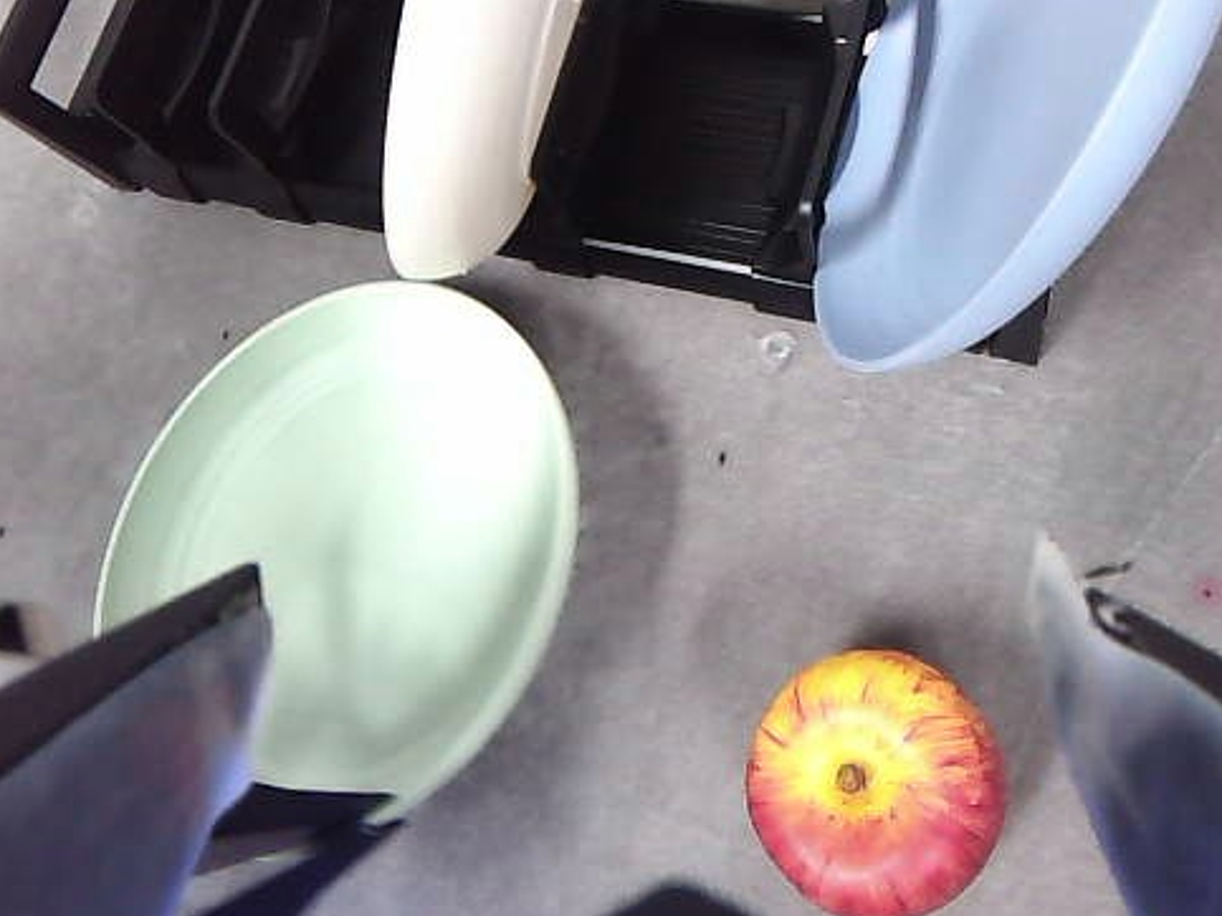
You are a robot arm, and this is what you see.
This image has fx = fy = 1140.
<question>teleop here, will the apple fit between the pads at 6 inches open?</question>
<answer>yes</answer>
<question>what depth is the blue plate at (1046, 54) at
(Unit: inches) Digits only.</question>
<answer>12.3</answer>
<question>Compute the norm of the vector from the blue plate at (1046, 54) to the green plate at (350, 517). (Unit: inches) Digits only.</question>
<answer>11.3</answer>
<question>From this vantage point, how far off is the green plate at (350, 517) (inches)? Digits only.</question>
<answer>16.9</answer>
